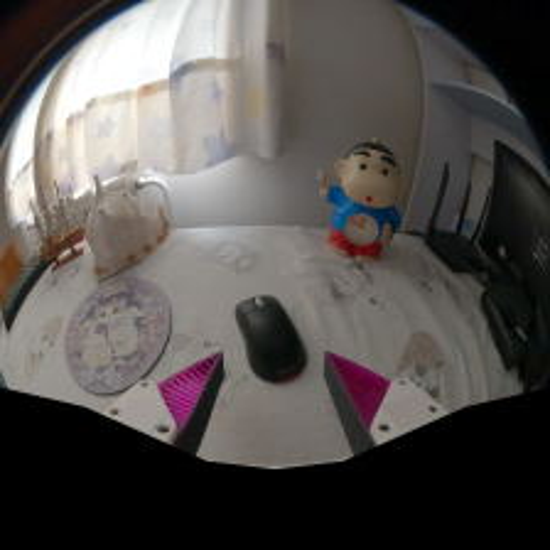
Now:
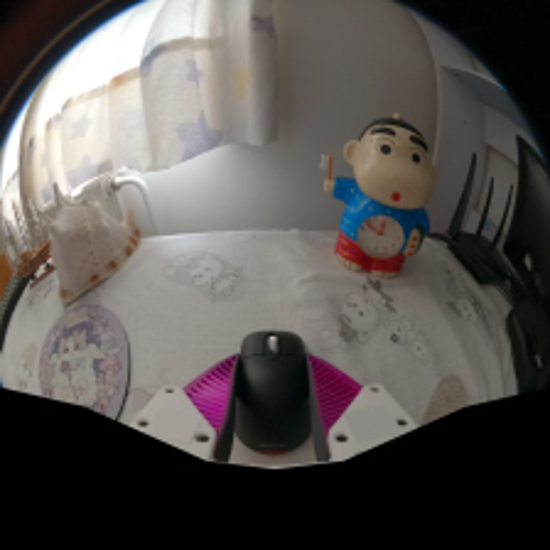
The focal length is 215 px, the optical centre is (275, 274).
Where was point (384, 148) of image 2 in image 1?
[361, 165]
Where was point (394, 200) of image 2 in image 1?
[367, 201]
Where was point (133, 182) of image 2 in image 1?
[157, 184]
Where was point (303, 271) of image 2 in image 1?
[304, 254]
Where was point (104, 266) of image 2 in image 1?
[140, 249]
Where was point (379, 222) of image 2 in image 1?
[359, 218]
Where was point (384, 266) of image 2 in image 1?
[365, 252]
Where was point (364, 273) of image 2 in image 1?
[350, 257]
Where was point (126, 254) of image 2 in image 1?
[158, 240]
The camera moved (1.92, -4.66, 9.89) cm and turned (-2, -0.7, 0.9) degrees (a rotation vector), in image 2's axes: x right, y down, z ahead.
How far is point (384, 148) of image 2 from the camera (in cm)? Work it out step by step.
Same point in image 1: (361, 165)
Lens distortion: too large to triangulate
Depth ≈ 18.0 cm
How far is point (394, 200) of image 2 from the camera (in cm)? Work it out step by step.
Same point in image 1: (367, 201)
Lens distortion: too large to triangulate
Depth ≈ 19.9 cm
